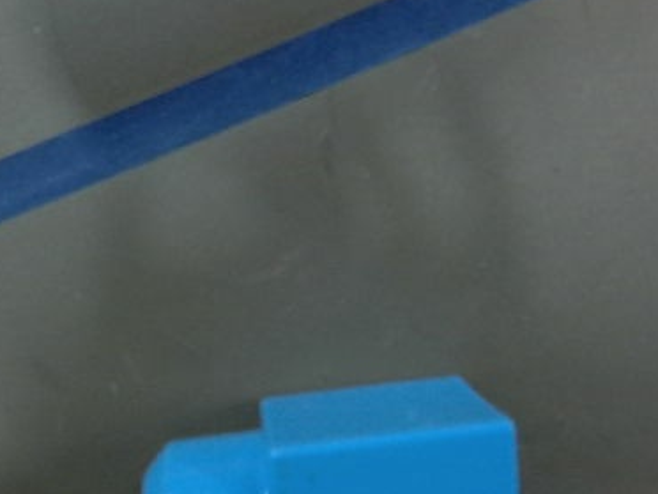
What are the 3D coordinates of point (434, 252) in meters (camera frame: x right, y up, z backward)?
(0.020, -0.001, -0.154)

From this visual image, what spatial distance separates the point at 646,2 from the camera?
155 mm

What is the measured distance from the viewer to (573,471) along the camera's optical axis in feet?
0.529

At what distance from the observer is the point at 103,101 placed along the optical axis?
5.70 inches

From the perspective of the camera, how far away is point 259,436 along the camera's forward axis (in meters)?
0.138

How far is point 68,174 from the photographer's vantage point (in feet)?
0.477

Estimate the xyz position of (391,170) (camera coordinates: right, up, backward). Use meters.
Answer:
(0.012, 0.014, -0.152)

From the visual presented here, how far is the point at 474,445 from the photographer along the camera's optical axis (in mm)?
126

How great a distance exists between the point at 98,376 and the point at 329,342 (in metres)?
0.043

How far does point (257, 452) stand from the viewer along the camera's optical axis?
13.4 centimetres

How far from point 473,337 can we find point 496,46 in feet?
0.178

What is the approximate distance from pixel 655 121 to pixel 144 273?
10.0cm

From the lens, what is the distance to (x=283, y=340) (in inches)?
5.99

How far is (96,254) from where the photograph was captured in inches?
5.78

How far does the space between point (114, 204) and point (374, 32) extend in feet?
0.184

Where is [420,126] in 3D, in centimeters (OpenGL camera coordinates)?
(1.7, 2.2, -15.2)

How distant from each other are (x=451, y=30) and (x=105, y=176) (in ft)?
0.223

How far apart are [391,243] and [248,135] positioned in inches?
1.30
